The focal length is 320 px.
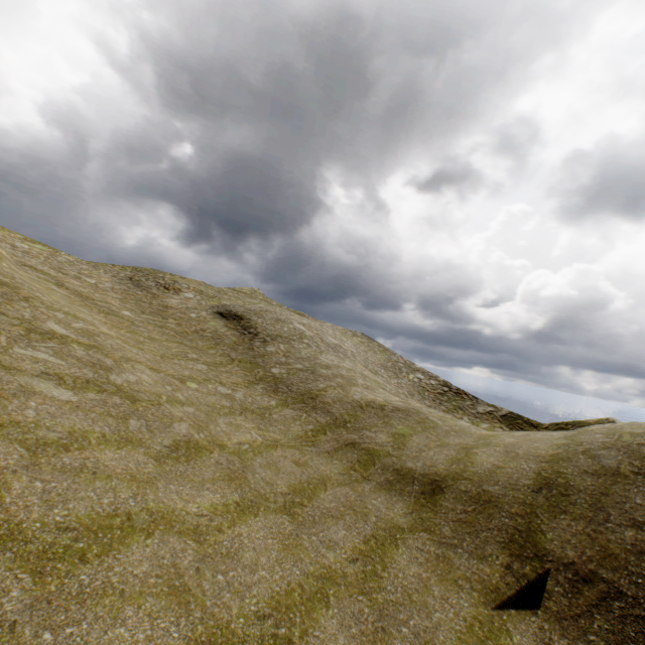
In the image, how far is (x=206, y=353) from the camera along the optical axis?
22.8 metres

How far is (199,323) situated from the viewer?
93.2ft

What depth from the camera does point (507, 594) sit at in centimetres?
822

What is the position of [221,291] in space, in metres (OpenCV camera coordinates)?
(-15.68, -4.76, 49.94)

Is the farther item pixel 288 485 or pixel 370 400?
pixel 370 400

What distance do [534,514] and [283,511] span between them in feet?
26.0

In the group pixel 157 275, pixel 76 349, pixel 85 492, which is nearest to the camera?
pixel 85 492

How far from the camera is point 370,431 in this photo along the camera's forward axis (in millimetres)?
16172

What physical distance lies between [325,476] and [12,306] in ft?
46.1

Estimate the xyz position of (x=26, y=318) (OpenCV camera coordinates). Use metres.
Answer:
(-11.59, -0.14, 12.64)

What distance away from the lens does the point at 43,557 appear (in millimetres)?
5902

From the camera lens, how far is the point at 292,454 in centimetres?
1368

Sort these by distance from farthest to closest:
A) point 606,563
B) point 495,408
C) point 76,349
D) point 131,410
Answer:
point 495,408, point 76,349, point 131,410, point 606,563

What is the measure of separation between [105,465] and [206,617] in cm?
455

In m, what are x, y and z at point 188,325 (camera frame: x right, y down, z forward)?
(-11.39, 0.21, 27.50)

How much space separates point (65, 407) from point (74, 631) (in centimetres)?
641

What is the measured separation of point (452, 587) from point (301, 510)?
179 inches

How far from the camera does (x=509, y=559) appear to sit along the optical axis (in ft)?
29.5

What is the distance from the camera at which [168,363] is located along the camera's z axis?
58.9 ft

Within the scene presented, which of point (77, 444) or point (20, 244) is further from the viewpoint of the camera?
point (20, 244)

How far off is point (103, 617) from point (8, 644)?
121cm

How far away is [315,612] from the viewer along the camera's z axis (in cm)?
712

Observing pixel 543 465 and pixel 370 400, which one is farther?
pixel 370 400
